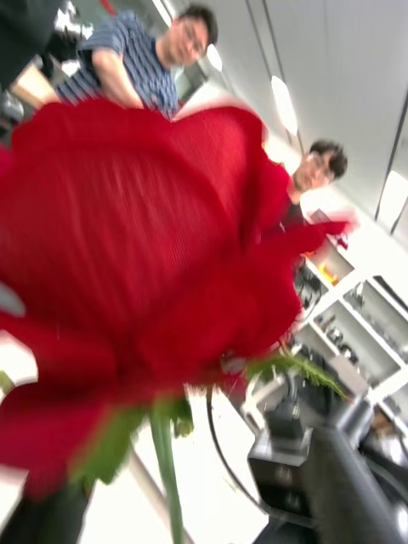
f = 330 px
<question>What's the depth to the spot at (115, 537)? I need it in m.</question>
<answer>0.5 m</answer>
<question>What's the depth to the spot at (96, 541)? I need it in m.</question>
<answer>0.5 m</answer>
<question>What's the depth to the spot at (351, 275)? I need it in m.</question>
<answer>4.7 m</answer>
<question>What's the depth to the spot at (371, 264)? I need it in m.</question>
<answer>4.7 m</answer>
<question>What's the depth to the spot at (395, 36)? I need it in m.</question>
<answer>2.4 m</answer>
<question>What's the depth to the spot at (392, 103)? I need it in m.</question>
<answer>2.9 m</answer>
<question>how far away is the spot at (355, 55) from the camera in this shot
I need it in m.</question>
<answer>2.8 m</answer>
<question>dist the spot at (371, 264) to the spot at (395, 36)? I need it in m.</question>
<answer>2.9 m</answer>
